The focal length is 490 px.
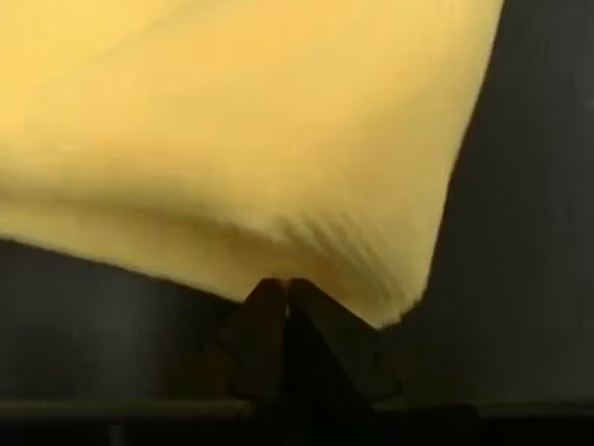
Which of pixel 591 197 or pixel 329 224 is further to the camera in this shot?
pixel 591 197

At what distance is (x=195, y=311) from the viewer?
11.7cm

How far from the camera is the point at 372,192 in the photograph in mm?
120

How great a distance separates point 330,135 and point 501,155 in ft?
0.166

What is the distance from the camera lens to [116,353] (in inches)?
4.40

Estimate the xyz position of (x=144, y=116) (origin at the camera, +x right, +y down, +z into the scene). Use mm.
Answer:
(-37, -26, 116)

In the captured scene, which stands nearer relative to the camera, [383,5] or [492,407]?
[492,407]

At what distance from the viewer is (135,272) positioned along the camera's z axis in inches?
4.60

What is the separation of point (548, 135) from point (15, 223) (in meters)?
0.144

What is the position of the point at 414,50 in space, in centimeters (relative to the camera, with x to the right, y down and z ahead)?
(3.0, -4.4, 12.8)

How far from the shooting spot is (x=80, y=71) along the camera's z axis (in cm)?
11.8

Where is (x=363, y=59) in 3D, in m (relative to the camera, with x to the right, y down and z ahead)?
(0.017, -0.042, 0.127)

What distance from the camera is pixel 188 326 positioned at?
0.116 metres

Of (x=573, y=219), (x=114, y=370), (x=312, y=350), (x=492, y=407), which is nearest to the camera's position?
(x=492, y=407)

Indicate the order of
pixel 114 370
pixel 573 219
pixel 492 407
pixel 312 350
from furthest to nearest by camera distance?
pixel 573 219 → pixel 114 370 → pixel 312 350 → pixel 492 407

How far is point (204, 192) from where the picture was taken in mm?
113

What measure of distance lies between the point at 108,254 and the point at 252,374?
0.224ft

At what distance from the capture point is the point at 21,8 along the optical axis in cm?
12.0

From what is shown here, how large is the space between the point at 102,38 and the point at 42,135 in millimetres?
32

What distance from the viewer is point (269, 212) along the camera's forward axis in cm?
11.3

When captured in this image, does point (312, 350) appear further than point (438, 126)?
No

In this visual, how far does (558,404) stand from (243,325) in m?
0.051

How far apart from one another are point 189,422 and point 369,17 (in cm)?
11.9
